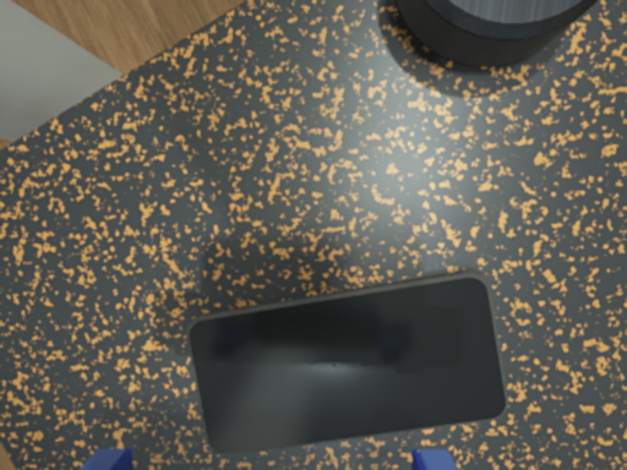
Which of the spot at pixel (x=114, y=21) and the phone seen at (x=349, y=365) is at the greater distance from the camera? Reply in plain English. I think the spot at pixel (x=114, y=21).
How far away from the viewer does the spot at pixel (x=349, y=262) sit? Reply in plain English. Somewhere near 18.8 cm.
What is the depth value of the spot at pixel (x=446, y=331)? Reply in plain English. Its depth is about 17.8 cm.
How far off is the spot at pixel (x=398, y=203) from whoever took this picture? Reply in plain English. Close to 18.5 cm.
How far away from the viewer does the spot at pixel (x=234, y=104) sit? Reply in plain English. I'd estimate 18.9 cm.
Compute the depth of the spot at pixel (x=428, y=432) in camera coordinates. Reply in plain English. 18.8 cm from the camera.
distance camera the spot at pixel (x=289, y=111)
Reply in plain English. I'd say 18.7 cm.
